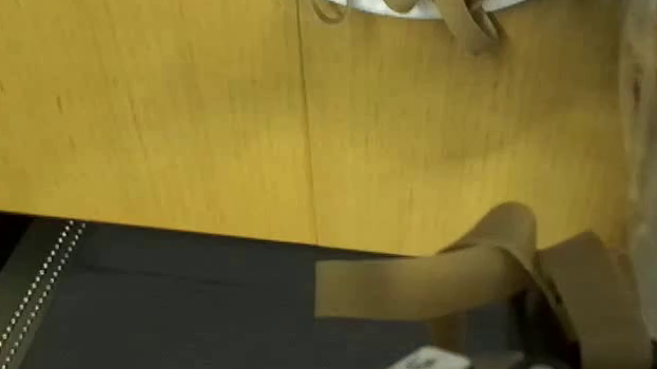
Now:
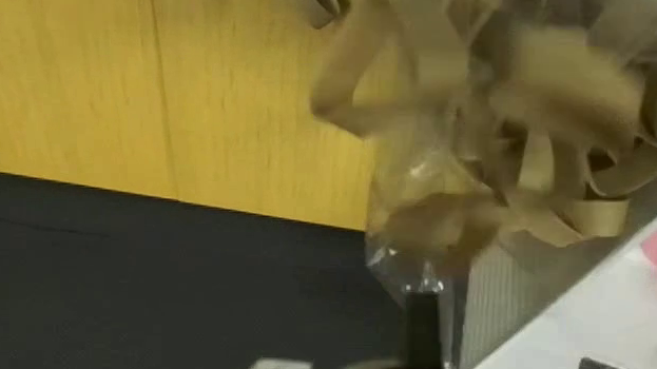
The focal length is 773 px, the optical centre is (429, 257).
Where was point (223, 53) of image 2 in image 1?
[369, 91]
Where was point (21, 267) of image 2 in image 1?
[166, 319]
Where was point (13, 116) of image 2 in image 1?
[160, 170]
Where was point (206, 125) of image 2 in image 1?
[349, 167]
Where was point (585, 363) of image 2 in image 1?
out of view
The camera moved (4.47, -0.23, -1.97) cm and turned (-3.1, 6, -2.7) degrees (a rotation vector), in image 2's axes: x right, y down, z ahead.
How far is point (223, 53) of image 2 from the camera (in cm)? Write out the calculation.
Match in image 1: (369, 91)
Lens distortion: small
Without the rotation = (369, 91) rotated by (3.1, -6, 2.7) degrees = (294, 39)
Parallax in x = 294 − 223 = 71 px
Pixels from centre = 294 − 429 = -135 px
Depth = (focal length × move right − pixels from centre × move ahead) / parallax = (773 × 4.47 − (-135) × (-1.97)) / 71 = (3455.31 − 265.95) / 71 = 3189.36 / 71 = 44.9 cm
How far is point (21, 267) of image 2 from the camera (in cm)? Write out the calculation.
Match in image 1: (166, 319)
Lens distortion: small
Without the rotation = (166, 319) rotated by (3.1, -6, 2.7) degrees = (71, 264)
Parallax in x = 71 − 21 = 50 px
Pixels from centre = 71 − 429 = -358 px
Depth = (focal length × move right − pixels from centre × move ahead) / parallax = (773 × 4.47 − (-358) × (-1.97)) / 50 = (3455.31 − 705.26) / 50 = 2750.05 / 50 = 55.0 cm
